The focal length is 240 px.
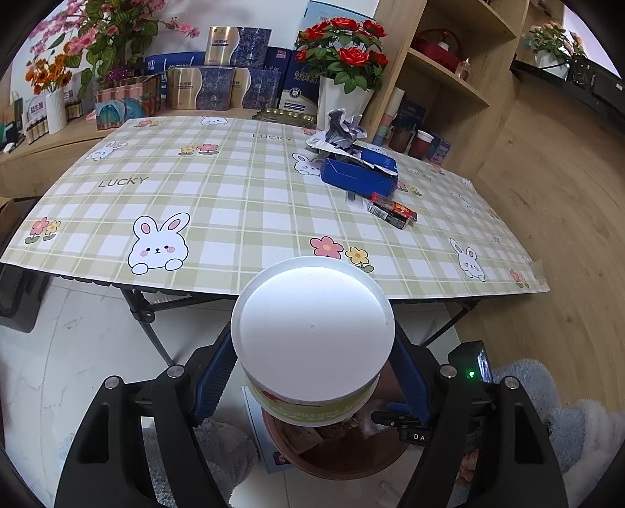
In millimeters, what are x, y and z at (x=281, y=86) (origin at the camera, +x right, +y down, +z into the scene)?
(-111, -656, 735)

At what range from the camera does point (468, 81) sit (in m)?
0.628

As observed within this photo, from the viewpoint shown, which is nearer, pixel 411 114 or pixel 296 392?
pixel 296 392

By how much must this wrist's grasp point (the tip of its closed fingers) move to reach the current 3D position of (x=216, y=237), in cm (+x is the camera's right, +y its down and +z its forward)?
(-10.6, -6.0, 12.5)

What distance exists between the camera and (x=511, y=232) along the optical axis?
23.66 inches

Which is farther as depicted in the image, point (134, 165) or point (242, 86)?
point (242, 86)

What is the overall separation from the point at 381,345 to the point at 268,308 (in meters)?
0.052

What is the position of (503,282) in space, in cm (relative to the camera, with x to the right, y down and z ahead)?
(38.6, 4.6, 36.6)

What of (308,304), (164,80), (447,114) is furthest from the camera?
(447,114)

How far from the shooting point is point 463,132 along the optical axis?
738 millimetres

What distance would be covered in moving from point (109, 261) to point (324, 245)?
254mm

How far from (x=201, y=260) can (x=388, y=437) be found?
1.325 ft

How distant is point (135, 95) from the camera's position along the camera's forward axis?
444 mm

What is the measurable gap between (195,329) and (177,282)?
1.740 ft

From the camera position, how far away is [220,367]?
85mm

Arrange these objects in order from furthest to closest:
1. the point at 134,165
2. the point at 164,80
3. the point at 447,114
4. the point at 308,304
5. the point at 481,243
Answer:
1. the point at 447,114
2. the point at 164,80
3. the point at 481,243
4. the point at 134,165
5. the point at 308,304

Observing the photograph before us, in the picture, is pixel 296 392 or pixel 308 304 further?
pixel 308 304

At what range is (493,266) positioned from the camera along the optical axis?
0.392 metres

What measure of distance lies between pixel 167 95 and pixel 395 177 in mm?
833

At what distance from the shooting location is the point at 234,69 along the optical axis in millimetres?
604

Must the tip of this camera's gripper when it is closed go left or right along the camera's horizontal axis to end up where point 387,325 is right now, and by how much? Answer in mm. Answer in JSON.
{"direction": "right", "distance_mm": 33}

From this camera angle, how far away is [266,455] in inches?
16.27

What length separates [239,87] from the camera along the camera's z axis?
2.212 feet

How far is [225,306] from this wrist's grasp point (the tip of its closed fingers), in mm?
671

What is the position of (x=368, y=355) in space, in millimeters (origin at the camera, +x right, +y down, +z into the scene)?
(23, 39, 90)

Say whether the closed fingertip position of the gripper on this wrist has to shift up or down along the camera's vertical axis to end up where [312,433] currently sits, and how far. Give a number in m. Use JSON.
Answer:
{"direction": "down", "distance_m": 0.329}

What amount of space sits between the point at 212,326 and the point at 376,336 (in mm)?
685
